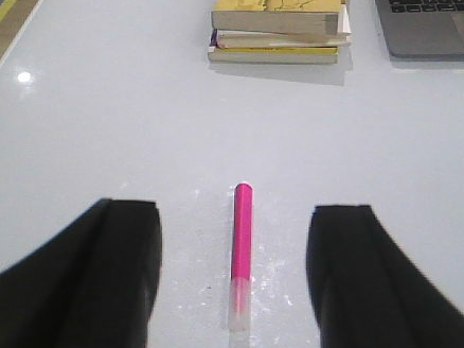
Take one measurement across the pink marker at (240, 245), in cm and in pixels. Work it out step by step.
Real size ≈ 12.6 cm
Opposite edges: (238, 331), (243, 183)
Size in pixels = √((243 − 238)² + (331 − 183)²) = 148 px
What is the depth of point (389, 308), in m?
0.080
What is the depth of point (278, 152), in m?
0.514
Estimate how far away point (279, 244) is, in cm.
43.5
